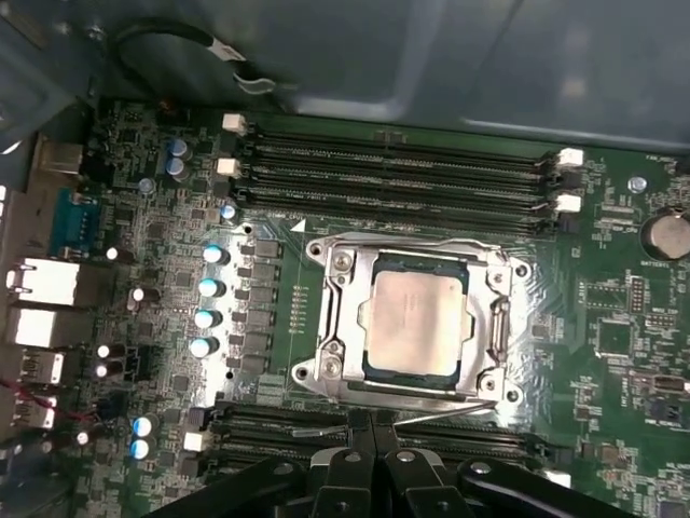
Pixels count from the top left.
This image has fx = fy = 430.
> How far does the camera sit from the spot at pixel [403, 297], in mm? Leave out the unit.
186
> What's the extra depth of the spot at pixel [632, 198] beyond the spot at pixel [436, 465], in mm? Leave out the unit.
89
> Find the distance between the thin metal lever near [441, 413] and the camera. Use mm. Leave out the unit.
187
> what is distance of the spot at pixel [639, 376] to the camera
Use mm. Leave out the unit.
191
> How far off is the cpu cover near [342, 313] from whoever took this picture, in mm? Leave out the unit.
188
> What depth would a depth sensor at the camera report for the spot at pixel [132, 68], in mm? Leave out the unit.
168
